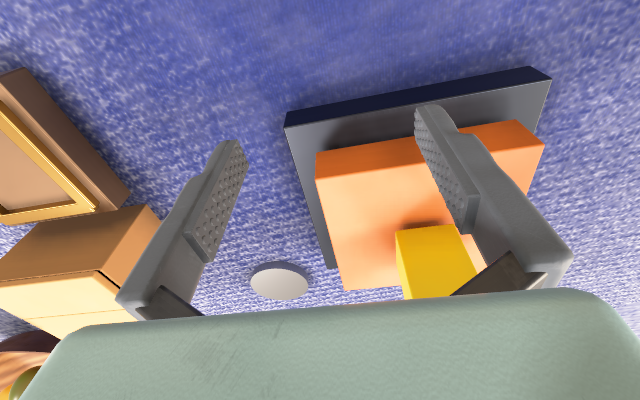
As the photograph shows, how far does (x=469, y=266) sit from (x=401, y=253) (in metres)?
0.049

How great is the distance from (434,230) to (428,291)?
0.058 m

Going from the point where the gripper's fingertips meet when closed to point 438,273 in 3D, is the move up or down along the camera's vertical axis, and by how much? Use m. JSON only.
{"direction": "down", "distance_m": 0.083}

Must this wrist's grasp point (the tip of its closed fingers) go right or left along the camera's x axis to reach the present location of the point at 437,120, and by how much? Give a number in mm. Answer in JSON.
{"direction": "right", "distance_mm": 42}

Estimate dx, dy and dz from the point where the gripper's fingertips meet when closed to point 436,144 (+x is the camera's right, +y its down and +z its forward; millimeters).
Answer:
(38, 10, -34)

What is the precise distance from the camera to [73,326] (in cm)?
35.3

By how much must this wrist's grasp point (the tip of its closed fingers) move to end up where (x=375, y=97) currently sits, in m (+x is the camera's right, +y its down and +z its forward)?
(0.048, -0.065, 0.125)

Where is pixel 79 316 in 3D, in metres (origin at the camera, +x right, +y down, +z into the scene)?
(-0.287, 0.139, 0.335)

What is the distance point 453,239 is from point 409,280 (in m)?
0.053

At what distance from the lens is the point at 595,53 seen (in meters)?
0.239

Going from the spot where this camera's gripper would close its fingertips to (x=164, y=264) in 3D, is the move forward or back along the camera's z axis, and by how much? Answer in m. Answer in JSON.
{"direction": "back", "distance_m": 0.053}

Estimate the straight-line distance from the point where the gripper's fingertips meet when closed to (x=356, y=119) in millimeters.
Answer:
122

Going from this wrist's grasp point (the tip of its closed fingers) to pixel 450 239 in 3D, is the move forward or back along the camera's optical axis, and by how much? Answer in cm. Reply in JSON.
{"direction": "forward", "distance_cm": 9.7}

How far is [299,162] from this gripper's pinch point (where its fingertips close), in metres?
0.143

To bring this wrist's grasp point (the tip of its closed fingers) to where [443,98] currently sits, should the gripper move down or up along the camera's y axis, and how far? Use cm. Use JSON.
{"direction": "up", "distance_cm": 5.5}

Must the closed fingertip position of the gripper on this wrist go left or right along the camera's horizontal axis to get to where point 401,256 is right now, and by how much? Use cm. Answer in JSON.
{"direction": "right", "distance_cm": 6.3}

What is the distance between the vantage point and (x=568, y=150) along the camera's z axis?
0.992ft

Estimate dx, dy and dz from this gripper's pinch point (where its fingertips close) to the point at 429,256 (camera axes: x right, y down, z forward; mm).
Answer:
(83, 73, 89)

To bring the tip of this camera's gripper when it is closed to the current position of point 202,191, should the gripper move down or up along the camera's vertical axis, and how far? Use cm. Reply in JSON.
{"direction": "down", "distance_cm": 2.6}

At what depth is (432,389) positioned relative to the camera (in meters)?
0.032
